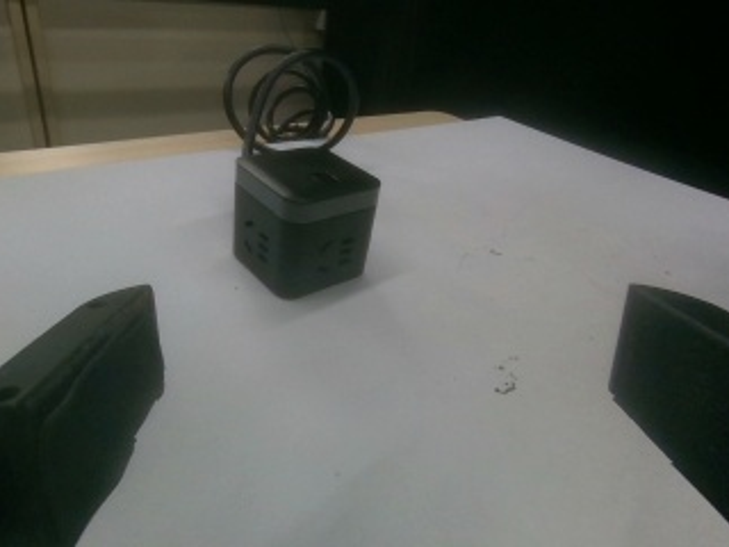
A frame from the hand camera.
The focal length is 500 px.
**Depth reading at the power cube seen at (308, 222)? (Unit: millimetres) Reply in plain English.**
It's roughly 233mm from the lens.

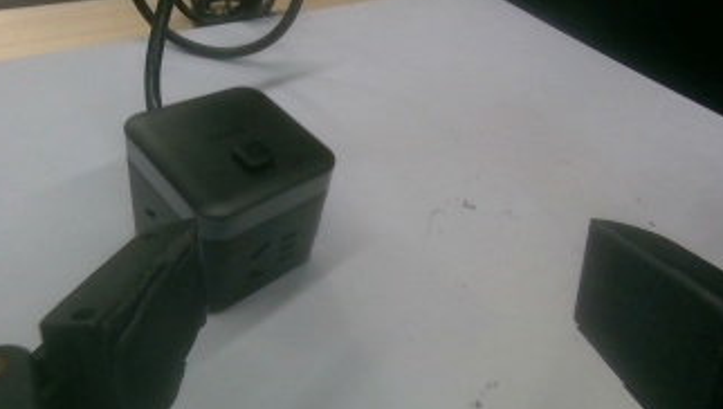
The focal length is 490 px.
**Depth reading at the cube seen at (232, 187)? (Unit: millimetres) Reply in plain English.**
It's roughly 158mm from the lens.

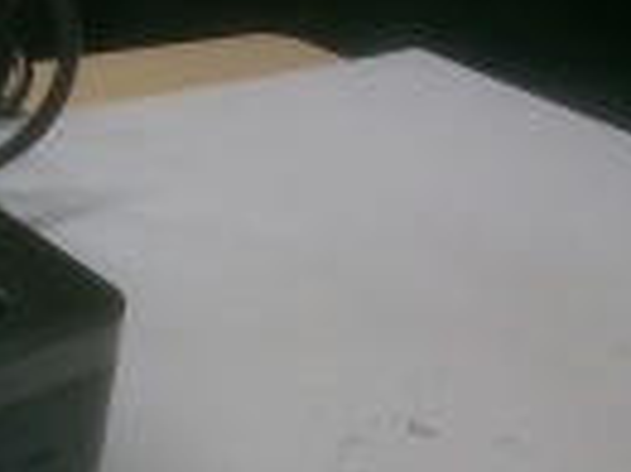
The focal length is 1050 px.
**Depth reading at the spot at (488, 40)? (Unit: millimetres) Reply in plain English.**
It's roughly 808mm from the lens.

